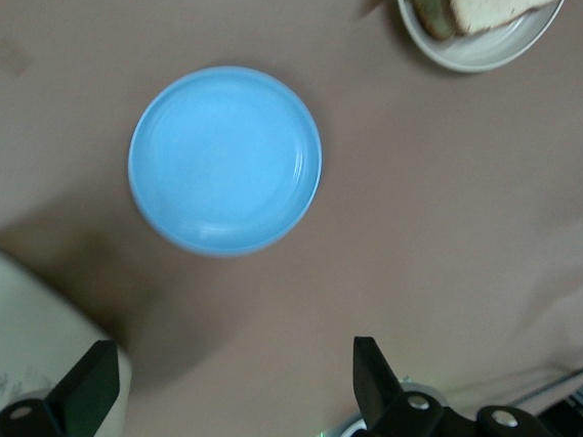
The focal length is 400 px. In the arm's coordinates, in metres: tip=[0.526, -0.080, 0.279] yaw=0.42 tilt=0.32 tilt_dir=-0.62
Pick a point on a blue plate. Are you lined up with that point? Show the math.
Blue plate: at (224, 158)
Where the gripper would land: (209, 163)
Error right in the image: about 0.016 m
Error up in the image: about 0.005 m
Image right, in the arm's axes = (cos(yaw), sin(yaw)) = (cos(0.42), sin(0.42)) = (0.913, 0.408)
Image up, in the arm's axes = (-sin(yaw), cos(yaw)) = (-0.408, 0.913)
Move = error right * image right + error up * image up = 0.016 * (0.913, 0.408) + 0.005 * (-0.408, 0.913) = (0.013, 0.011) m
Goal = tip + move = (0.526, -0.080) + (0.013, 0.011) = (0.539, -0.069) m
Distance to move = sqrt(0.013^2 + 0.011^2) = 0.017 m
Lined up (within 0.02 m)? 0.017 < 0.02, so yes
